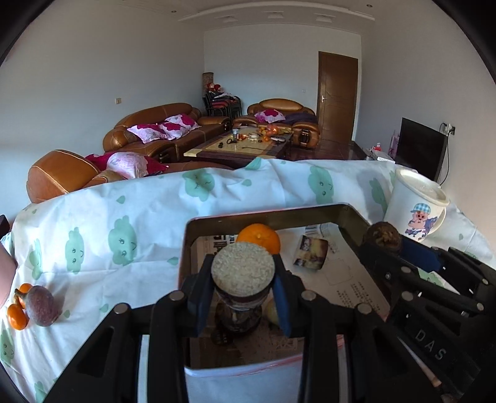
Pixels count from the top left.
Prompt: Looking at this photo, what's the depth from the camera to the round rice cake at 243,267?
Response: 98 mm

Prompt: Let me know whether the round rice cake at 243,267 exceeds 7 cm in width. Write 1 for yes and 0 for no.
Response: 0

